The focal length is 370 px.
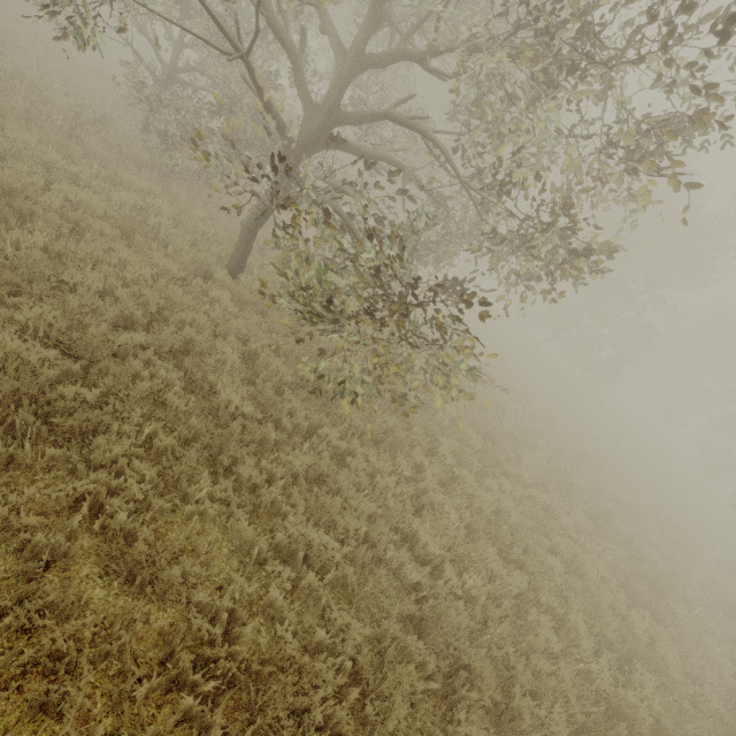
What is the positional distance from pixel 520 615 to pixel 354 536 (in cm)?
324

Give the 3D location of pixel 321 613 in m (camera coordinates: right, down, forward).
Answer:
(-0.55, 2.87, 4.31)

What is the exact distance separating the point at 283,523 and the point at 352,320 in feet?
9.84

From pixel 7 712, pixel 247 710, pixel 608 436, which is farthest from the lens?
pixel 608 436

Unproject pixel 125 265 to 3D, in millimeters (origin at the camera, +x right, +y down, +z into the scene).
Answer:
(-4569, -1943, 6945)

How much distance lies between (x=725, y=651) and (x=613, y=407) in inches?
1033

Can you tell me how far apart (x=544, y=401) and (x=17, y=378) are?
738 inches

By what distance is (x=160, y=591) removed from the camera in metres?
3.47

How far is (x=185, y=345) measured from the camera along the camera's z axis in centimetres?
646

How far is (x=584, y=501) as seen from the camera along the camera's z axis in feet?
37.3

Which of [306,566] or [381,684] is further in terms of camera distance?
[306,566]

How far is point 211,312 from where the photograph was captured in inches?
293

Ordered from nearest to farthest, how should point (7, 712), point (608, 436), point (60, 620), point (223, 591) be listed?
point (7, 712) < point (60, 620) < point (223, 591) < point (608, 436)

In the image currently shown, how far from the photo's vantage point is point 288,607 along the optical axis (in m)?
3.96

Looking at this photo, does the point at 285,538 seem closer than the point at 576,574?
Yes

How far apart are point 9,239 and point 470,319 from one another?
21190 millimetres

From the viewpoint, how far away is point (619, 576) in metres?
8.50

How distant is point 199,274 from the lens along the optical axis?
8.77m

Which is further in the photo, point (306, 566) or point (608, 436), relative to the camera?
point (608, 436)

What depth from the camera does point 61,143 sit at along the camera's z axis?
353 inches

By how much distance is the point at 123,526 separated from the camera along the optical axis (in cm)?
342

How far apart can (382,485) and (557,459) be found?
354 inches

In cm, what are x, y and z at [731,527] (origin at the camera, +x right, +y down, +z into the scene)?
(2045, 895, 2067)
